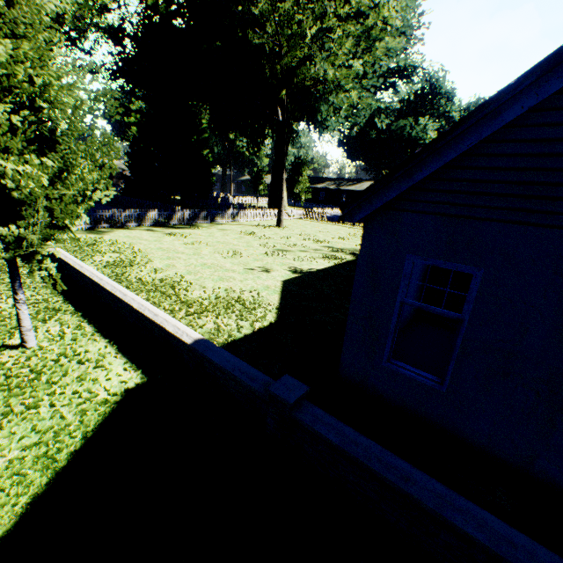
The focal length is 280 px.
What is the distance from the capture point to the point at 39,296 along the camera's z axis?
8516 millimetres

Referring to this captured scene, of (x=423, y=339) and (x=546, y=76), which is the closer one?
(x=546, y=76)

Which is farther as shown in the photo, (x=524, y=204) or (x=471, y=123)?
(x=524, y=204)

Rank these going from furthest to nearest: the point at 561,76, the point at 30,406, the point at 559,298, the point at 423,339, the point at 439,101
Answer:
the point at 439,101
the point at 423,339
the point at 30,406
the point at 559,298
the point at 561,76

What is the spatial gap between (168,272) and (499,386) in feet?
36.6

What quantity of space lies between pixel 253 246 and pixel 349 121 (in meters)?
25.8

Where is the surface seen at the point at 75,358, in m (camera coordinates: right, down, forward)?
(-4.25, 1.59, 5.80)

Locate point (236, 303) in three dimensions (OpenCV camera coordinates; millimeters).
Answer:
(-1477, 703, 9180)

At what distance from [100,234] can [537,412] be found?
21.0 meters

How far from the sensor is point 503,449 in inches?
164

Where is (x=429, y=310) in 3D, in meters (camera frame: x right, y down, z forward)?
(2.37, 0.46, 4.49)

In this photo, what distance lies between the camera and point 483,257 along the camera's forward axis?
3873 mm

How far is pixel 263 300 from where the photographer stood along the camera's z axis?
9672mm

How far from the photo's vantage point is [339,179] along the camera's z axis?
60.7m

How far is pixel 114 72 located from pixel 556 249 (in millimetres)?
35657

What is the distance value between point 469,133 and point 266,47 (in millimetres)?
25092

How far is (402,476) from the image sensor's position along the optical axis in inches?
122

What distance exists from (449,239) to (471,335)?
1452 mm

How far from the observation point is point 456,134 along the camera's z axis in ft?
11.2

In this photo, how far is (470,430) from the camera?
14.5ft

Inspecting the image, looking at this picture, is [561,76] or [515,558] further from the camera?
[561,76]

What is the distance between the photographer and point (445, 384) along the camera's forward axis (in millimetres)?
4500

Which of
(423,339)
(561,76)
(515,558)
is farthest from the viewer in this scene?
(423,339)
